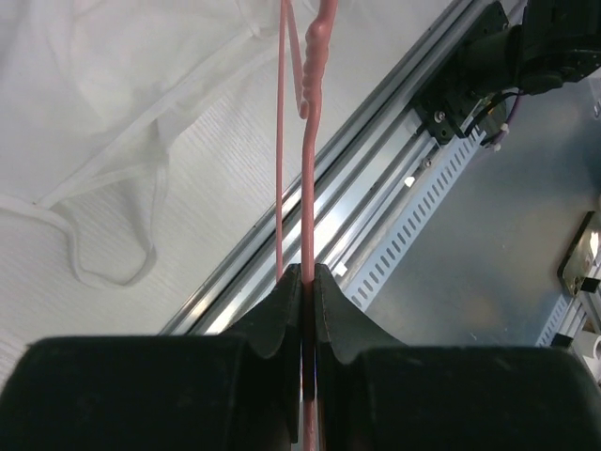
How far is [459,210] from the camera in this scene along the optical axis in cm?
45.9

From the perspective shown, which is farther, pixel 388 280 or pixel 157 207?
pixel 388 280

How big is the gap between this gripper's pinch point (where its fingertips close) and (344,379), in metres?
0.108

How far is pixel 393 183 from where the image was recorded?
1.305 feet

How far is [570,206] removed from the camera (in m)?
0.615

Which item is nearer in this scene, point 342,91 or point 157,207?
point 157,207

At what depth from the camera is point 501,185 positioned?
50.2 cm

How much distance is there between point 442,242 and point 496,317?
0.171 metres

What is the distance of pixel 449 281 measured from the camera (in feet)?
1.511

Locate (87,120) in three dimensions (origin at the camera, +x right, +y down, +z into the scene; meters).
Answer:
(-0.146, -0.070, 0.243)

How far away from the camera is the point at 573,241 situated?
24.71 inches

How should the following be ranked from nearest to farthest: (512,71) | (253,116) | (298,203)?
(253,116)
(298,203)
(512,71)

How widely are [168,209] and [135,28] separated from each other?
0.126 m

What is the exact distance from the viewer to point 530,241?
1.815 ft

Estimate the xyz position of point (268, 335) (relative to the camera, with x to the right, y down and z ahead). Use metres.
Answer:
(-0.008, 0.023, 0.078)

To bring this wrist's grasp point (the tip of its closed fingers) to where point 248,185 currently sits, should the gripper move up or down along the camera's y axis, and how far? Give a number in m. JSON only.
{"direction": "up", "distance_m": 0.053}

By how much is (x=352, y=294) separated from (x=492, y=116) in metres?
0.307

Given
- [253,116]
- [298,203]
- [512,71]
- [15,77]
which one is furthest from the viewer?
[512,71]

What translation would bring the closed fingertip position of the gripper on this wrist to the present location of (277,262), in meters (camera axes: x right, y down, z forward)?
(-0.026, 0.013, 0.177)

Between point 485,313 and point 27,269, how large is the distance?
0.521 metres

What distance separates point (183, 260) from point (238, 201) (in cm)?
6.5

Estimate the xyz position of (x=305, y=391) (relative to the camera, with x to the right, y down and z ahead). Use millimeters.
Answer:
(0, 46, 103)

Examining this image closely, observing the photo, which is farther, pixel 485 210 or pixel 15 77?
pixel 485 210

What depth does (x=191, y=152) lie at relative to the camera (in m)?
0.283

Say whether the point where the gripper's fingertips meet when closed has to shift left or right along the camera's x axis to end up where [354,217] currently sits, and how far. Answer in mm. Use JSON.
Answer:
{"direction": "right", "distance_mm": 49}

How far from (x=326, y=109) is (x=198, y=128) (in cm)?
12.5

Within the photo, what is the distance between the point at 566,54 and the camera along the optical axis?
1.037 ft
